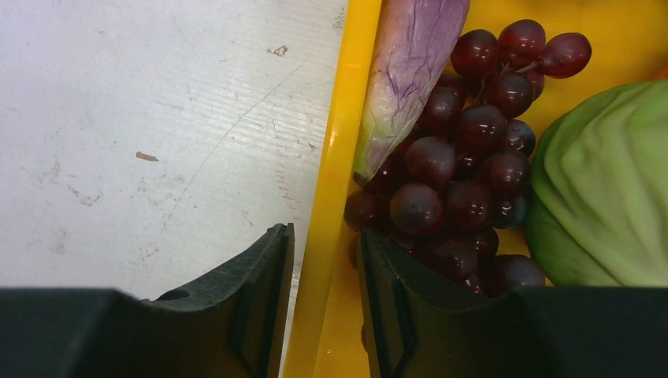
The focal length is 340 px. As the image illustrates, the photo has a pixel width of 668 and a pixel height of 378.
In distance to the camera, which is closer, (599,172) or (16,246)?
(599,172)

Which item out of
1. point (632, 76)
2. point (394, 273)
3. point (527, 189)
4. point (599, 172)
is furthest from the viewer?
point (632, 76)

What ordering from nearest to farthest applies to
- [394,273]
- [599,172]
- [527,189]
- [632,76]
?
[394,273] → [599,172] → [527,189] → [632,76]

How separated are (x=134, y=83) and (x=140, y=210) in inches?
2.71

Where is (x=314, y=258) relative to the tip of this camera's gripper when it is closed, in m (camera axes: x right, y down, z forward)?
(-0.003, 0.008, -0.021)

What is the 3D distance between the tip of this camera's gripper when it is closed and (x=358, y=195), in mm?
22

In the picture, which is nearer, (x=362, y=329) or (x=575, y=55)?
(x=575, y=55)

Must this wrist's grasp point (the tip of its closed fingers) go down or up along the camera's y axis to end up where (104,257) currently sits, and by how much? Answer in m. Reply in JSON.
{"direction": "down", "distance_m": 0.020}

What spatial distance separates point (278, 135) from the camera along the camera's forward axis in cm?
18.6

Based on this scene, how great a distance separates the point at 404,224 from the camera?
0.131 meters

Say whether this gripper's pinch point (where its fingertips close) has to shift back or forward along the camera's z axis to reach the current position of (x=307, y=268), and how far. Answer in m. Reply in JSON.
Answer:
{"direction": "back", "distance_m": 0.021}

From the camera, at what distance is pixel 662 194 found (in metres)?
0.100

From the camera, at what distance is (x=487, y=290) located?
13.5 cm

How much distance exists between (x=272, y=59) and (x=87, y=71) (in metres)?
0.099

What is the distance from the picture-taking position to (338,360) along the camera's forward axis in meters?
0.190

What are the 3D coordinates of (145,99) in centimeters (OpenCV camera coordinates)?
(-10.0, -4.8, 18.3)

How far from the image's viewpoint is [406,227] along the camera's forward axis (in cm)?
13.1

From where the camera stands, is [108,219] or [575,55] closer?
[575,55]

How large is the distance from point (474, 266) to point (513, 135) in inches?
2.35

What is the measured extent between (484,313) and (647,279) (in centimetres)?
10.8

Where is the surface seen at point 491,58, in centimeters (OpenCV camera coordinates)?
(7.0, -5.7, 14.9)

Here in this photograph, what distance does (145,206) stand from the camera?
18.7cm

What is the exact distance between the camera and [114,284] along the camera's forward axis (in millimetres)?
190

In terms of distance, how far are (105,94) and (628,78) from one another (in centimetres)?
27.7

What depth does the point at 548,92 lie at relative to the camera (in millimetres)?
174

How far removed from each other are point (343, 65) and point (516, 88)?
78mm

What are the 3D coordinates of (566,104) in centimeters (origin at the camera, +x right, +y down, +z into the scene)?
(12.1, -4.3, 17.4)
